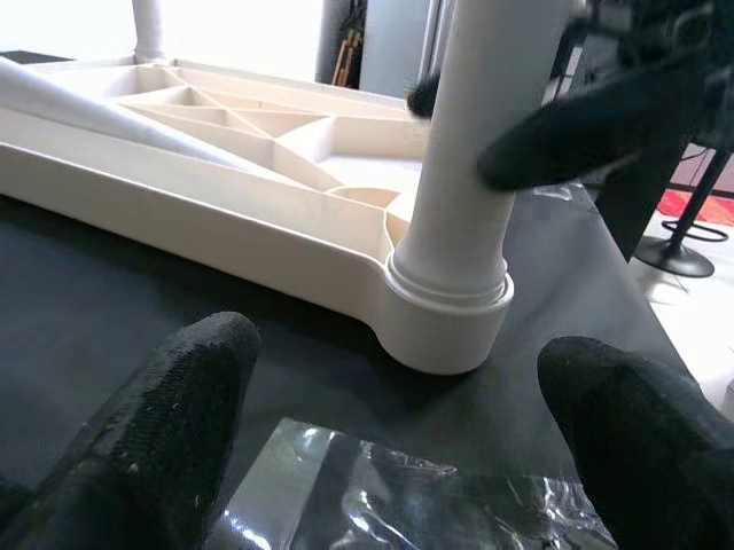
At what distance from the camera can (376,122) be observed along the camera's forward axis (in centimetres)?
44.6

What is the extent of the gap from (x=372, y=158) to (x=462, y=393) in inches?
12.13

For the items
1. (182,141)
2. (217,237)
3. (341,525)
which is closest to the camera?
(341,525)

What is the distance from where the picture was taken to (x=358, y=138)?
1.472ft

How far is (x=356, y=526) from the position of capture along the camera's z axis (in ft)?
0.46

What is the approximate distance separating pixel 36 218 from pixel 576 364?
305 mm

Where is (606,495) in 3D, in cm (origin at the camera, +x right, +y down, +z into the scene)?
(4.0, 3.8, 7.9)

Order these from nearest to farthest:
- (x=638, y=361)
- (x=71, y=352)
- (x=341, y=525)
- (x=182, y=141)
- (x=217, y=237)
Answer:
(x=638, y=361) → (x=341, y=525) → (x=71, y=352) → (x=217, y=237) → (x=182, y=141)

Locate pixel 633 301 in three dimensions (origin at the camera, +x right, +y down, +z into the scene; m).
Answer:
(0.156, 0.017, 0.277)

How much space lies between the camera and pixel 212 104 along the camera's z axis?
44.6 cm

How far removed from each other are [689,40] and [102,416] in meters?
0.17

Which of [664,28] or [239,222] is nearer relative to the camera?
[664,28]

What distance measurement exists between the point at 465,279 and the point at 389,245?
0.155ft

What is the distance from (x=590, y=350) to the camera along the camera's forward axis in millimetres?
89

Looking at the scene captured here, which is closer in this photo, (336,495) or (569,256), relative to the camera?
(336,495)

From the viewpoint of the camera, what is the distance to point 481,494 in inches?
6.04

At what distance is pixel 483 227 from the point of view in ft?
0.57

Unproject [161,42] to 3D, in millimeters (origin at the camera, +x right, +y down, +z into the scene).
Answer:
(-256, -282, 569)

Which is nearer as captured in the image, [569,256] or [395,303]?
[395,303]

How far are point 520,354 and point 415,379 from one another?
57 millimetres

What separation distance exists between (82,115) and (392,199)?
0.732 ft

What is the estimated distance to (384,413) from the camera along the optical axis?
0.18m

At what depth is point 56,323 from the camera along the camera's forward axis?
201mm
